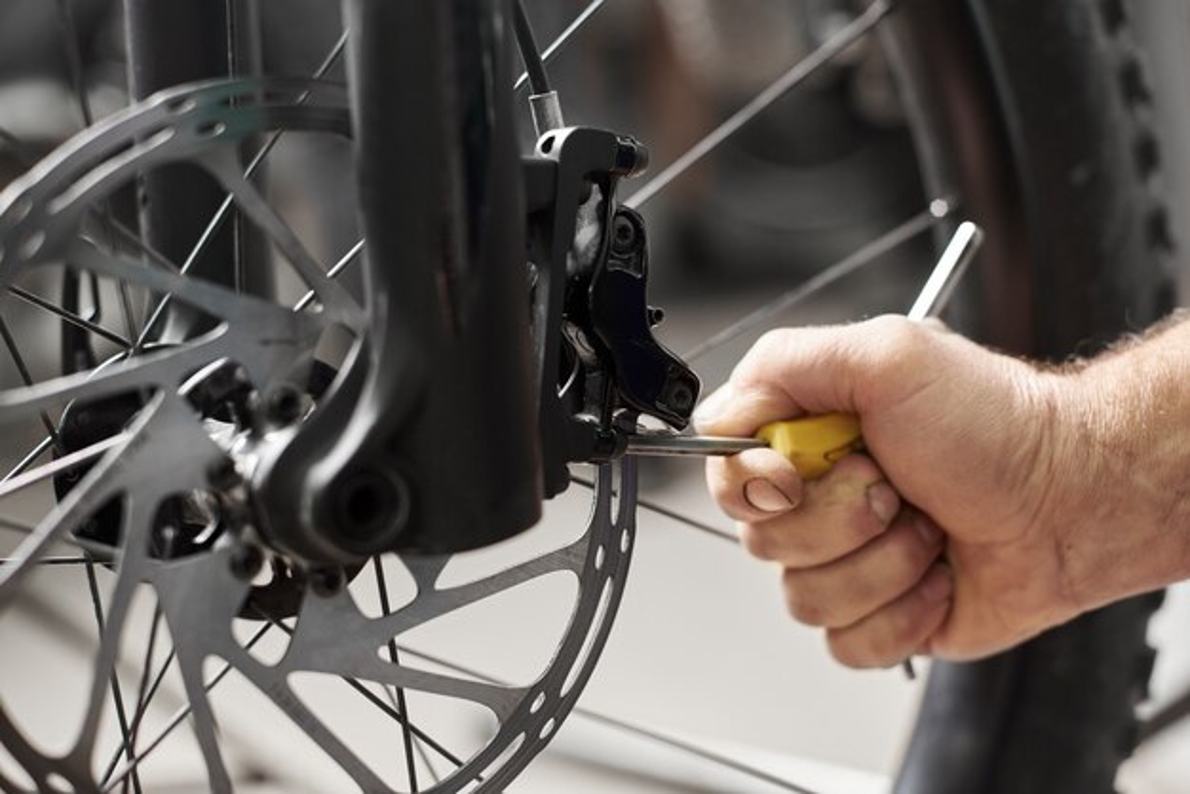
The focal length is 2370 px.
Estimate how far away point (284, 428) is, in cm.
55.8
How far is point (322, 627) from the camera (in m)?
0.578
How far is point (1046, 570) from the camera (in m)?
0.775
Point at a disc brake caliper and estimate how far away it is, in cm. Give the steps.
Position in the image: (597, 302)
Opposite edges: (578, 128), (609, 458)
Apparent size = sqrt((609 - 578)^2 + (458 - 128)^2) = 331 px
True size ≈ 8.5 cm
Depth = focal length * true size / apparent size = 2370 * 8.5 / 331 = 60.9 cm
